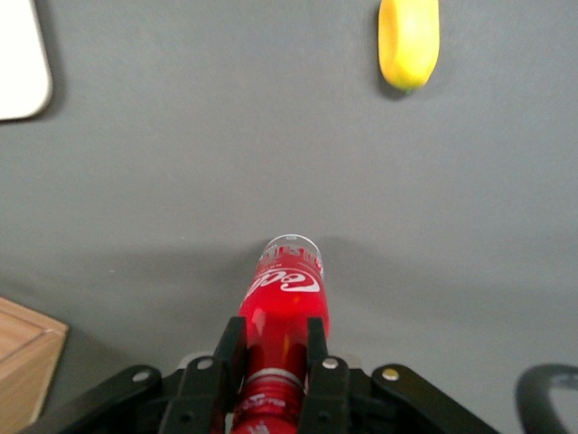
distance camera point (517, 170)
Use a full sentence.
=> Measured from the camera, point (517, 170) is 32.6 centimetres away.
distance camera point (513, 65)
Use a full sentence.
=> Measured from the camera, point (513, 65) is 30.7 centimetres away.
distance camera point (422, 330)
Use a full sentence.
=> Measured from the camera, point (422, 330) is 36.3 centimetres away.
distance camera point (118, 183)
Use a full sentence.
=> Measured from the camera, point (118, 183) is 34.3 centimetres away.
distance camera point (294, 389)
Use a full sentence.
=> Measured from the camera, point (294, 389) is 12.3 centimetres away.
